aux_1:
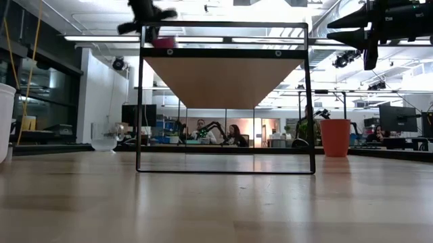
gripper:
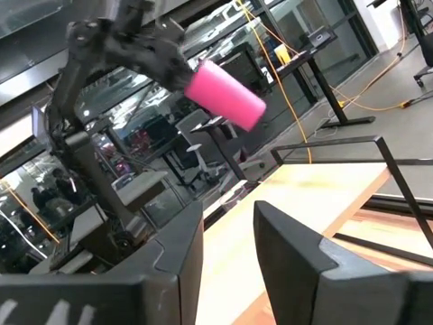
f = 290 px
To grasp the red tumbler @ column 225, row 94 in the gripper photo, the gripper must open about 73 mm.
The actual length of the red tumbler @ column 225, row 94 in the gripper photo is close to 140 mm.
